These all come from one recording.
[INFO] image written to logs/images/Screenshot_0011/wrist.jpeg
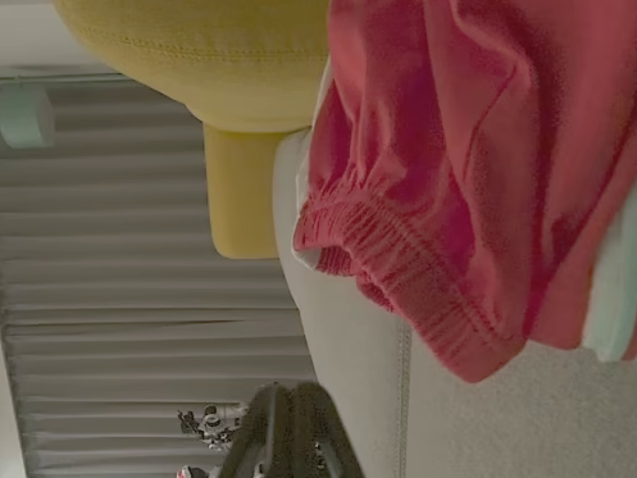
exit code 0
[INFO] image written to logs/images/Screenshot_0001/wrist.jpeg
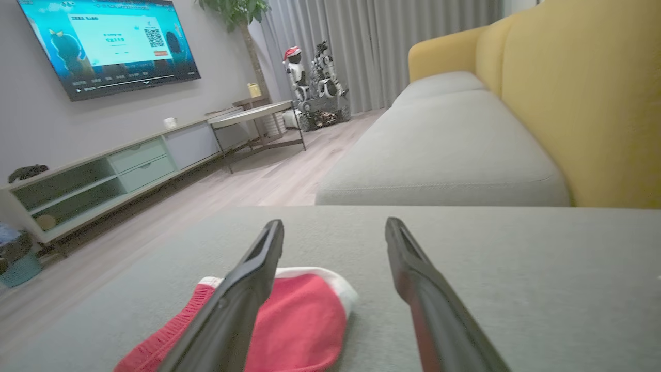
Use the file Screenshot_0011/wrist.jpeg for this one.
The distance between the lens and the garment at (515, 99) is 0.16 m.
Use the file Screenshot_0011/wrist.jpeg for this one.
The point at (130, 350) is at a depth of 3.96 m.
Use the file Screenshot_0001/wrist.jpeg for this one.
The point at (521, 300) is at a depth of 0.21 m.
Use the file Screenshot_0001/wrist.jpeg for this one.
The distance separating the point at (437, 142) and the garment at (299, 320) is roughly 0.61 m.
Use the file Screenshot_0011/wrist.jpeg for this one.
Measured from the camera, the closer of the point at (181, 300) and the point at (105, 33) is the point at (105, 33).
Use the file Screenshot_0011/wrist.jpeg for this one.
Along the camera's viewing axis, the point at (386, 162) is 0.19 m out.
